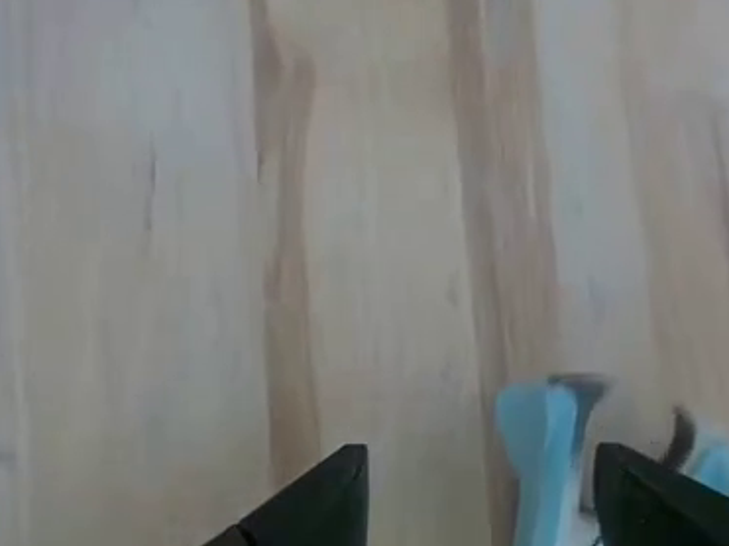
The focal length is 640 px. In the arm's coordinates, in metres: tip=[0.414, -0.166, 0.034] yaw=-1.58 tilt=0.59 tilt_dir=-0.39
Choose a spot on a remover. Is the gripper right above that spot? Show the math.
Remover: at (557, 509)
Where the gripper would land: (431, 468)
Gap right in the picture: about 0.024 m
Gap up in the picture: about -0.009 m
Picture right, in the arm's axes = (cos(yaw), sin(yaw)) = (cos(-1.58), sin(-1.58)) = (-0.009, -1.000)
Picture up, in the arm's axes = (-sin(yaw), cos(yaw)) = (1.000, -0.009)
Move = gap right * picture right + gap up * picture up = 0.024 * (-0.009, -1.000) + (-0.009) * (1.000, -0.009) = (-0.009, -0.024) m
Target = tip + move = (0.414, -0.166) + (-0.009, -0.024) = (0.405, -0.190) m
Distance to move = sqrt((-0.009)^2 + (-0.024)^2) = 0.026 m
Lined up (within 0.02 m)? 0.026 >= 0.02, so no
